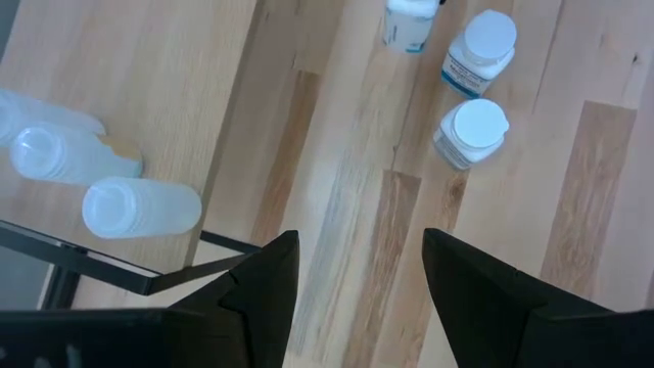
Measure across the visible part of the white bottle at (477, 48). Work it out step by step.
Actual size ~ 4.6 cm
Edge pixels: (460, 34), (501, 69)
Apparent size = sqrt((501 - 460)**2 + (69 - 34)**2) = 54 px
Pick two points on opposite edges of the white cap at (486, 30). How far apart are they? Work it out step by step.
Actual size ~ 3.8 cm
Edge pixels: (474, 18), (507, 51)
Apparent size = sqrt((507 - 474)**2 + (51 - 18)**2) = 47 px
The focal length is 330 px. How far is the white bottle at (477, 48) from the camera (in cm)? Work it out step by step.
Distance = focal length * actual size / apparent size = 330 * 4.6 / 54 = 28.1 cm
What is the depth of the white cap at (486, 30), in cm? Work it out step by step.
Distance = focal length * actual size / apparent size = 330 * 3.8 / 47 = 26.7 cm
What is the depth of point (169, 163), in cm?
22.6
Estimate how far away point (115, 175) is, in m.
0.208
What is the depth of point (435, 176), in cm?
34.0
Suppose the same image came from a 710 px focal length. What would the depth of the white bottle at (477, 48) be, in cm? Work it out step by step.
Distance = focal length * actual size / apparent size = 710 * 4.6 / 54 = 60.5 cm
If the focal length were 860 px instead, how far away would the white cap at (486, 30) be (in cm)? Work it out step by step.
Distance = focal length * actual size / apparent size = 860 * 3.8 / 47 = 69.5 cm
